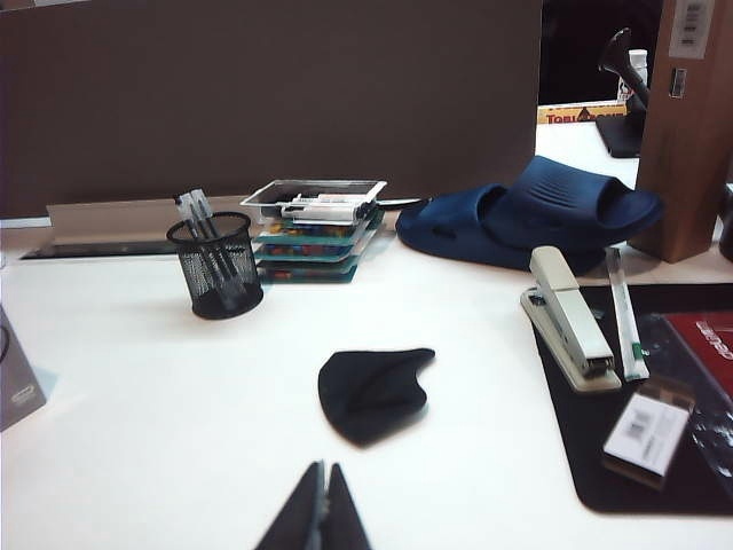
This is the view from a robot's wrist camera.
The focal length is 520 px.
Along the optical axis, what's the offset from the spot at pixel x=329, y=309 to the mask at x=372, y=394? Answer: -5.7 in
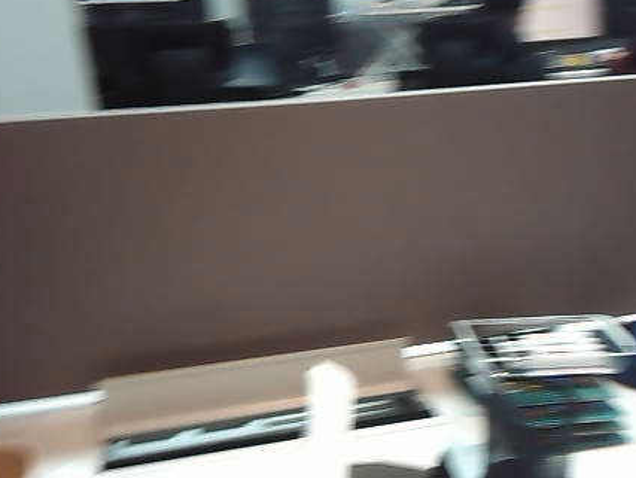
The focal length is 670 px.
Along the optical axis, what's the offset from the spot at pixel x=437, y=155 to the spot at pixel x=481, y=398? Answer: -6.9 in
